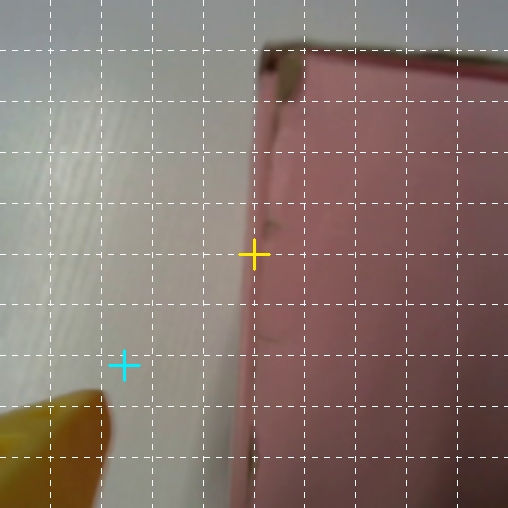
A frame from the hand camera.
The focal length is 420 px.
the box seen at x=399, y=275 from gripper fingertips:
5.0 centimeters
